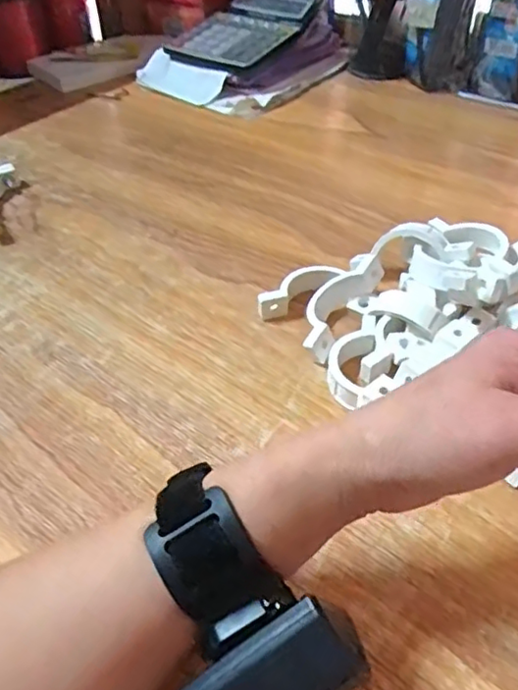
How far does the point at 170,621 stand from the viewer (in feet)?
0.76

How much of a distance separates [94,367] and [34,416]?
51 mm

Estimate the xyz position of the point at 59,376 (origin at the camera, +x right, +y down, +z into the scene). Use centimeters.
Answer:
(-13.3, 2.1, 40.3)

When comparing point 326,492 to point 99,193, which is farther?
point 99,193

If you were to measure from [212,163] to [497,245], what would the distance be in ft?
1.07

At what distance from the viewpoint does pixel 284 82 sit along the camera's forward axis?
771mm

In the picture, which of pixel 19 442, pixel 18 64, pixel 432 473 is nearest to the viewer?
pixel 432 473

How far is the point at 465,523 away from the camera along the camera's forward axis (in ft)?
1.05

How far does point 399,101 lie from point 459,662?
2.075ft

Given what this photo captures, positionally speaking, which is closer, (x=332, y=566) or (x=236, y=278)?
(x=332, y=566)

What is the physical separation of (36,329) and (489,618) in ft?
1.11

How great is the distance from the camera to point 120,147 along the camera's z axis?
0.67 m

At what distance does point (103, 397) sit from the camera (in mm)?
390

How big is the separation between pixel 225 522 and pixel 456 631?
0.430 feet

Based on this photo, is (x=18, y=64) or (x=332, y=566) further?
(x=18, y=64)

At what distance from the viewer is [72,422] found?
37.6 centimetres

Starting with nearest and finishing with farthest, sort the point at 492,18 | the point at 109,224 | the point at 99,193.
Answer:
the point at 109,224 < the point at 99,193 < the point at 492,18

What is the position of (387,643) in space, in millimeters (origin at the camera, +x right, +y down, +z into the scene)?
(58, 134, 278)

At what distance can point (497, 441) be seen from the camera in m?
0.20

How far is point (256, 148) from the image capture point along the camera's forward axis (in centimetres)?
65.9

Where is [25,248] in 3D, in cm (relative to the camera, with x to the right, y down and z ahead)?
(-20.0, -8.2, 51.7)

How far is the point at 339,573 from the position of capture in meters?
0.30

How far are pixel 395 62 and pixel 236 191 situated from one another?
0.34 metres
